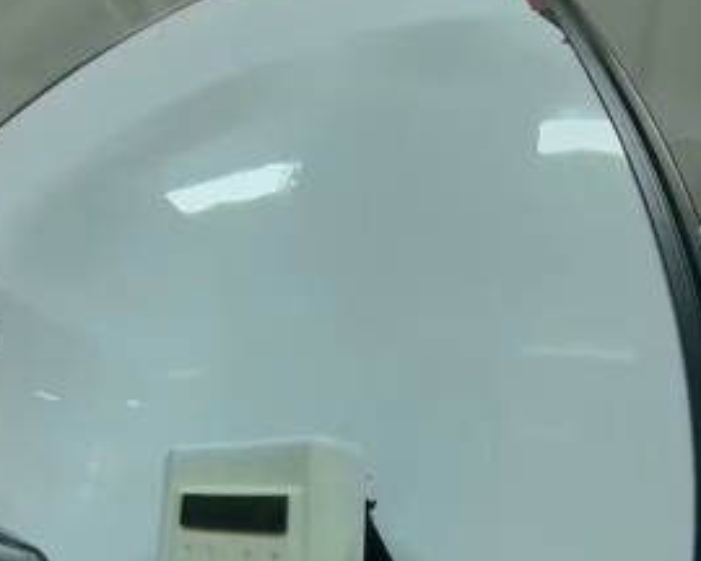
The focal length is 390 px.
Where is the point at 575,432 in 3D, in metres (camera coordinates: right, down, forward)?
(0.073, 0.043, 0.114)

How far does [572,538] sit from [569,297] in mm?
79

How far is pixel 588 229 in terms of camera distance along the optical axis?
0.490 ft

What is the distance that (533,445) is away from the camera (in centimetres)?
11.5

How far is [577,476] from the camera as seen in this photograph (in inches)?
4.19

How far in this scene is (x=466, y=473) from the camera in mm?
114

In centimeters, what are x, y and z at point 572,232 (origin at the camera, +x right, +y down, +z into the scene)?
(8.4, -2.1, 15.1)

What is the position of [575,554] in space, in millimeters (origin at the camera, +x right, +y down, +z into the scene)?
(72, 74, 94)

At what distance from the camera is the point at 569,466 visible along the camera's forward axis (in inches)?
4.28

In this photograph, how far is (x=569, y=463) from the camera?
0.11 metres

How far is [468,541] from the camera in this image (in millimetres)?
103

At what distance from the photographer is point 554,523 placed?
10.1 cm

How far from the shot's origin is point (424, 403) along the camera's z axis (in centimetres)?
13.0
